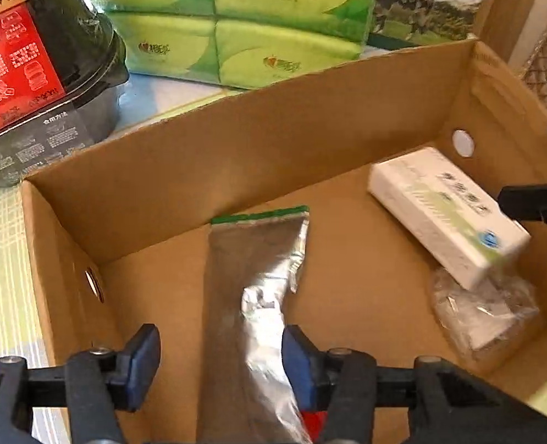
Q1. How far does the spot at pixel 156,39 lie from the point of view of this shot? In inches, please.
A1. 14.1 in

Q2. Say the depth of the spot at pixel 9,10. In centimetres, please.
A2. 20.8 cm

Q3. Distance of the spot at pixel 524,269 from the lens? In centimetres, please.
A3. 30.2 cm

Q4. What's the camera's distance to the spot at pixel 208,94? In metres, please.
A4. 0.398 m

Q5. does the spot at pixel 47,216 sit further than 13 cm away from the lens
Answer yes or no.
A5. Yes

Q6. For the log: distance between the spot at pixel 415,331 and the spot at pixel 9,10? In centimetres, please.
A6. 37.3 cm

